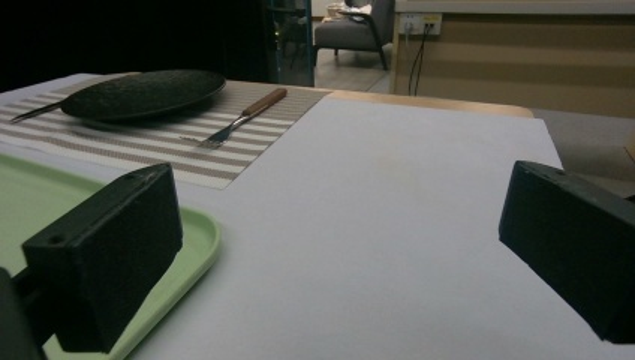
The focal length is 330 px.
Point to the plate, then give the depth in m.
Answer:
(141, 93), 0.474 m

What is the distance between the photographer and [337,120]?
39.0 cm

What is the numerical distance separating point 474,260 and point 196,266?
16.3 centimetres

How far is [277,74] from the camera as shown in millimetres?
1705

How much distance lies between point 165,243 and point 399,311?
12.9cm

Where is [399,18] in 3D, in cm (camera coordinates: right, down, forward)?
(35.8, -70.2, 141.4)

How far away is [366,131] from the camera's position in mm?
362

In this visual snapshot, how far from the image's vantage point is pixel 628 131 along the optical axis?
1.905 metres

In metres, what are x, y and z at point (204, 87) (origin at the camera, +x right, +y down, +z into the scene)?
(-0.164, -0.134, 0.474)

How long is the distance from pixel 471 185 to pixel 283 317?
0.603ft

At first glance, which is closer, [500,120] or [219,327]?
[219,327]

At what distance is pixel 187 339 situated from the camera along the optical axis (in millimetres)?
161

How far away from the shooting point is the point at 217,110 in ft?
1.432

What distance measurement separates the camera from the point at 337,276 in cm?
19.1

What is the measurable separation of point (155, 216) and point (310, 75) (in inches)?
88.37

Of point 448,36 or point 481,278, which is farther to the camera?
point 448,36

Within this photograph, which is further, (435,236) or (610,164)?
(610,164)

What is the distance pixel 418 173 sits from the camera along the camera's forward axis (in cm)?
28.3
